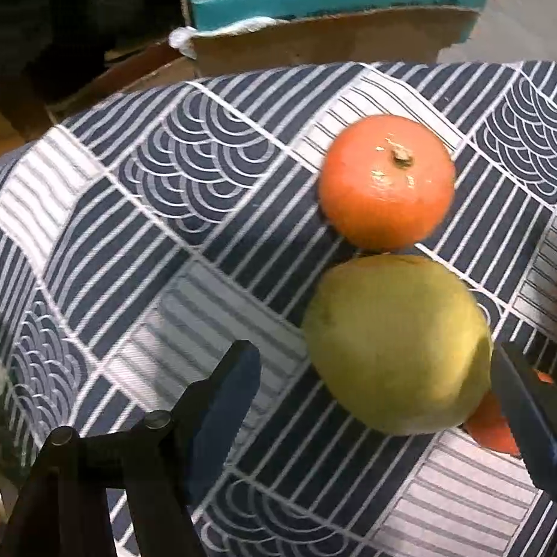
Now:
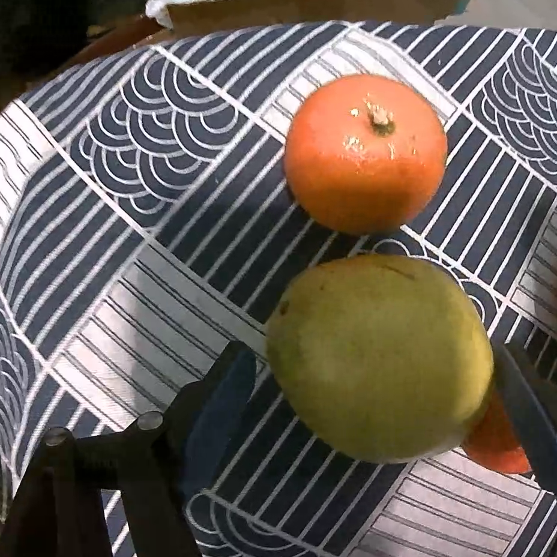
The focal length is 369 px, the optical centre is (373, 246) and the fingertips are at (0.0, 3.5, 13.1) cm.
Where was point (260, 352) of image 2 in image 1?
[297, 351]
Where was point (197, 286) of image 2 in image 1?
[241, 296]
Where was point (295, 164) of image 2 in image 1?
[327, 192]
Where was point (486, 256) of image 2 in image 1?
[490, 269]
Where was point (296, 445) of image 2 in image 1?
[330, 430]
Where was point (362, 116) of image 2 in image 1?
[386, 152]
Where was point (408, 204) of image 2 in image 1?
[423, 225]
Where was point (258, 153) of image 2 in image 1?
[292, 182]
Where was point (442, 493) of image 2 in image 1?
[456, 478]
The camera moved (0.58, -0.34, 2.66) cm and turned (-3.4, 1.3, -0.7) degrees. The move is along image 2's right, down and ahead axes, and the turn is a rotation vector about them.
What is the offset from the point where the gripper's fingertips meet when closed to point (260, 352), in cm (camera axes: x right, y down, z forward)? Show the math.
Match in image 1: (297, 351)
Lens distortion: too large to triangulate
Depth by eye ≈ 13.9 cm
Right of the camera ≈ -4.5 cm
Down from the camera ≈ 4.3 cm
Offset = (right, down, depth) − fingertips = (-4.5, 4.3, 13.9) − (0.0, 3.5, 13.1) = (-4.5, 0.8, 0.8) cm
Is that point where the fingertips would close? maybe
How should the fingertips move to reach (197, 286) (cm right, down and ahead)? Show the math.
Match in image 1: (241, 296)
Lens distortion: too large to triangulate
Depth by eye ≈ 13.8 cm
Right of the camera ≈ -7.2 cm
Down from the camera ≈ 1.6 cm
Offset = (right, down, depth) − fingertips = (-7.2, 1.6, 13.8) − (0.0, 3.5, 13.1) = (-7.2, -1.9, 0.7) cm
Is that point where the fingertips would close? no
